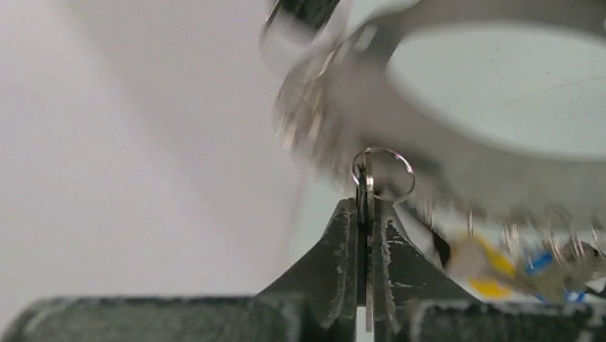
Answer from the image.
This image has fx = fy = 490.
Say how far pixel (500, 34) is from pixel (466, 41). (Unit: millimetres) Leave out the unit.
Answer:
50
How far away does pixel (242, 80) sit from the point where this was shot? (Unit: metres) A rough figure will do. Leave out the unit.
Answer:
0.74
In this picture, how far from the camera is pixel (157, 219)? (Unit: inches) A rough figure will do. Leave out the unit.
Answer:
27
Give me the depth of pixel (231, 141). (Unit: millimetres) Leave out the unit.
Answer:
736
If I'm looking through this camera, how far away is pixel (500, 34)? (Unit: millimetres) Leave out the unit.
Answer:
480
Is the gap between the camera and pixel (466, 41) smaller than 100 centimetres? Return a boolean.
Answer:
True
